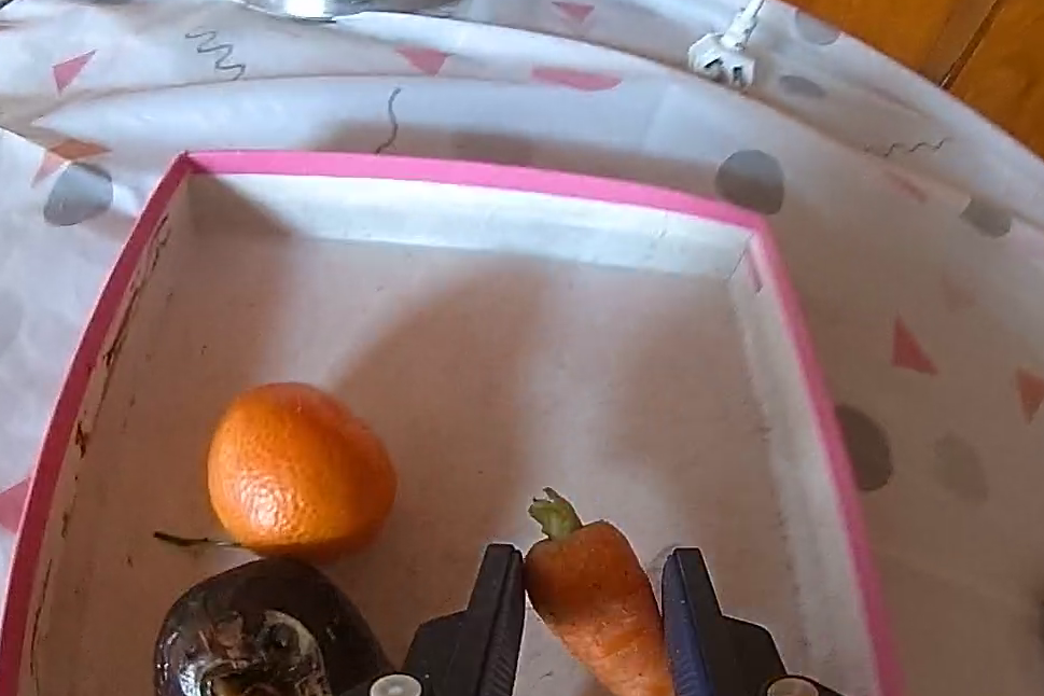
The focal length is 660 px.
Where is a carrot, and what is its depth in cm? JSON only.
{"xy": [585, 582], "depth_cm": 10.8}
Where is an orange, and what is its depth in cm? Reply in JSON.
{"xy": [298, 479], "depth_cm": 11.2}
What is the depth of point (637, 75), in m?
0.238
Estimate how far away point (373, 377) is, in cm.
16.6
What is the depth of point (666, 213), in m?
0.197
